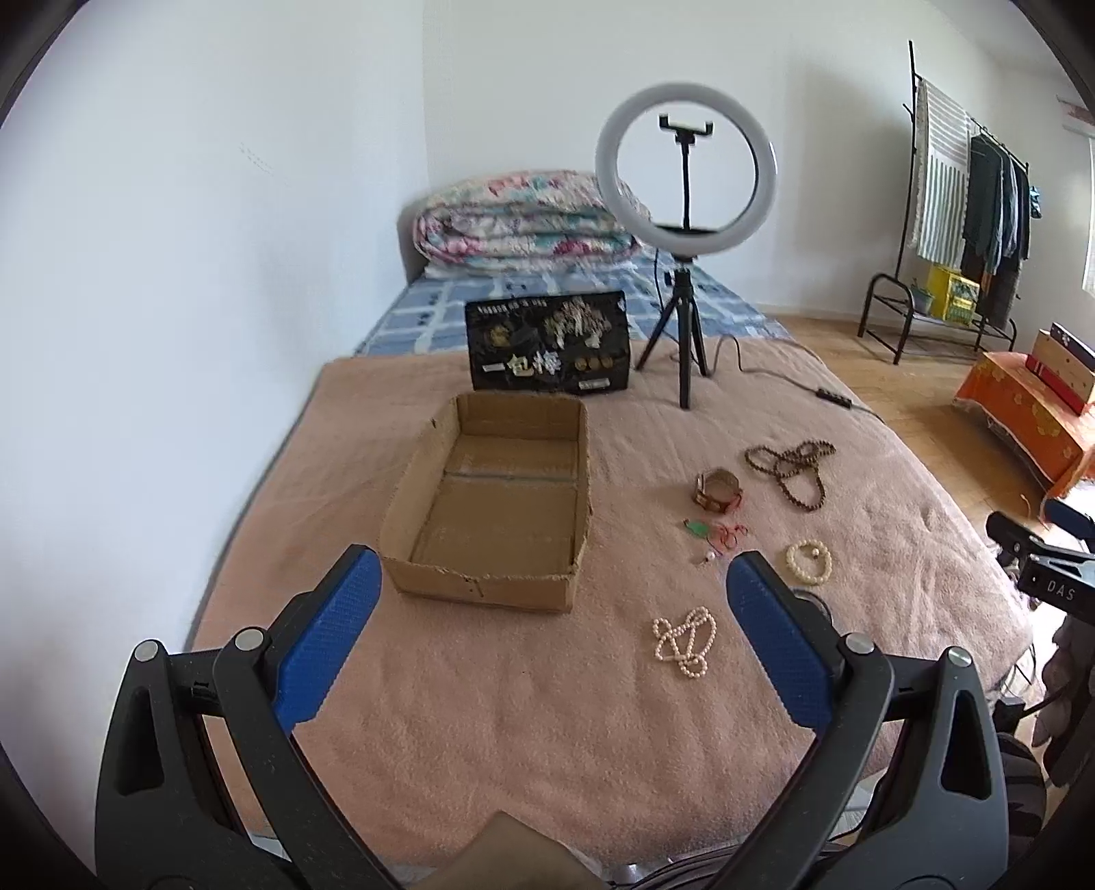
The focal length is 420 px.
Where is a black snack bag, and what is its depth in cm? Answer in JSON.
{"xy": [572, 344], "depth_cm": 59.9}
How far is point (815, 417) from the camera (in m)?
0.57
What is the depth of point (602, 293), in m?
0.58
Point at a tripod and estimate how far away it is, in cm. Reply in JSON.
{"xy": [690, 335], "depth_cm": 58.5}
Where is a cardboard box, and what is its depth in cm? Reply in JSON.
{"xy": [488, 511], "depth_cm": 43.0}
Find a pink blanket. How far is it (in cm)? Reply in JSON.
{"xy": [454, 715], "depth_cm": 26.2}
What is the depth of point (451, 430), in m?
0.51
